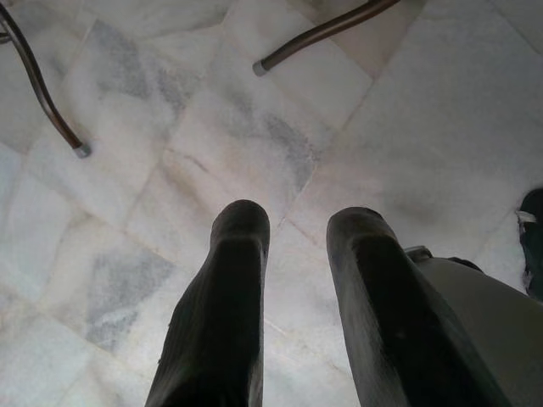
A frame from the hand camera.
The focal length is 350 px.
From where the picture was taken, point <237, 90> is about 0.646m away.
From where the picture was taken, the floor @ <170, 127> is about 0.670m away.
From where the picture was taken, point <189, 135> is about 0.665m away.
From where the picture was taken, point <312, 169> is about 0.629m away.
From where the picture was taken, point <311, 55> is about 0.620m away.
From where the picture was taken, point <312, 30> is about 0.561m away.
